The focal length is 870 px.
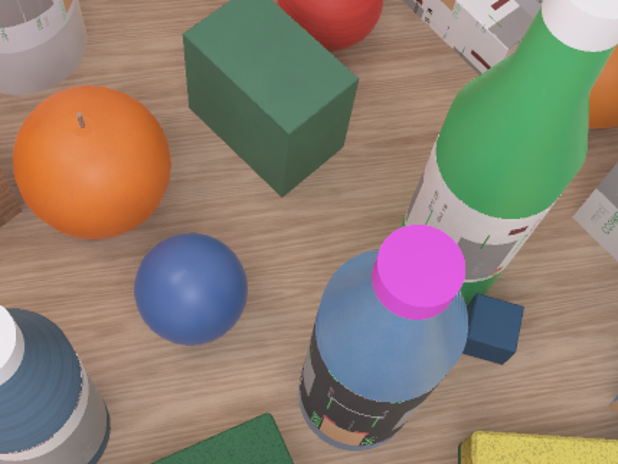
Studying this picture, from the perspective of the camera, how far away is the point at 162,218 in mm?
488

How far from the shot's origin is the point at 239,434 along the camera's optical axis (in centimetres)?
41.7

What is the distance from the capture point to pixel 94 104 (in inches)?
17.01

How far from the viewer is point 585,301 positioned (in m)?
0.487

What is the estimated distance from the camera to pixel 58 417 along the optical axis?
33.7 centimetres

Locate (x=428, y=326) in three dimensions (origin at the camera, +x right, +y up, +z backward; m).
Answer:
(0.042, -0.033, -0.309)

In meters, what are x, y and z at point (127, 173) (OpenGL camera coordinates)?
(-0.088, 0.028, -0.427)

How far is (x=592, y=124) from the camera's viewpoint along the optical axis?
1.658 feet

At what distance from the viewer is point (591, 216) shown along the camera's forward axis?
493 millimetres

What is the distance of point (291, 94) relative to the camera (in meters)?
0.443

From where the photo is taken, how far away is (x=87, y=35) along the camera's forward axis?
21.00 inches
